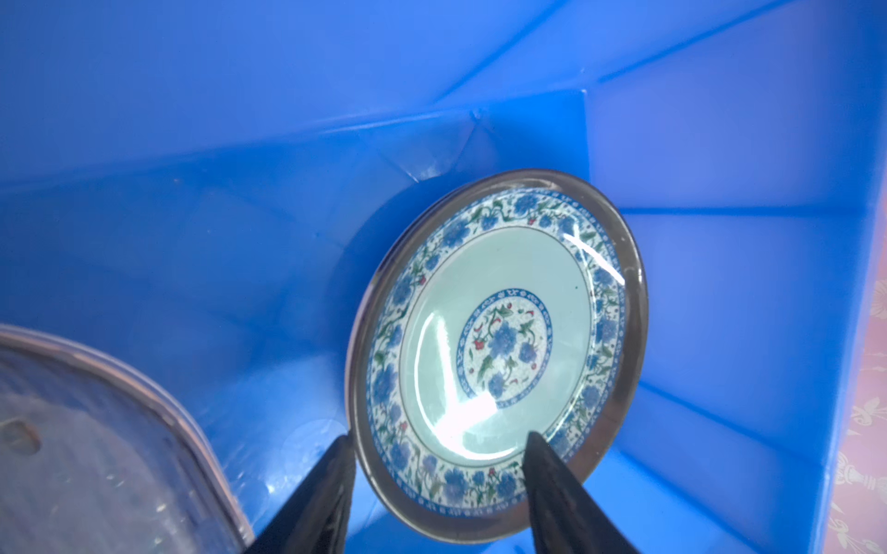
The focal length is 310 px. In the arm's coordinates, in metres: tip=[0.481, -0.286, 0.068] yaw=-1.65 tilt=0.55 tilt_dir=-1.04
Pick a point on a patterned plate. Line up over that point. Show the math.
Patterned plate: pixel (500, 335)
Going straight down, the gripper lands at: (405, 397)
Error right in the picture ≈ 0.046 m
Error up in the picture ≈ 0.016 m
Picture right, in the arm's axes = (cos(yaw), sin(yaw)) = (cos(-1.65), sin(-1.65)) = (-0.079, -0.997)
Picture up, in the arm's axes = (-sin(yaw), cos(yaw)) = (0.997, -0.079)
Move = error right · picture right + error up · picture up = 0.046 · (-0.079, -0.997) + 0.016 · (0.997, -0.079) = (0.012, -0.047) m
New position = tip + move = (0.481, -0.286) + (0.012, -0.047) = (0.493, -0.333) m
Distance to move = √(0.012² + (-0.047)²) = 0.049 m
Lined up already (within 0.02 m)? 0.049 ≥ 0.02, so no
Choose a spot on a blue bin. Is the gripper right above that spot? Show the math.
Blue bin: pixel (229, 145)
Going straight down, the gripper lands at: (405, 397)
Error right in the picture ≈ -0.051 m
Error up in the picture ≈ 0.085 m
Picture right, in the arm's axes = (cos(yaw), sin(yaw)) = (cos(-1.65), sin(-1.65)) = (-0.079, -0.997)
Picture up, in the arm's axes = (-sin(yaw), cos(yaw)) = (0.997, -0.079)
Move = error right · picture right + error up · picture up = -0.051 · (-0.079, -0.997) + 0.085 · (0.997, -0.079) = (0.089, 0.044) m
New position = tip + move = (0.481, -0.286) + (0.089, 0.044) = (0.570, -0.242) m
Distance to move = √(0.089² + 0.044²) = 0.099 m
Lined up (within 0.02 m)? 0.099 ≥ 0.02, so no
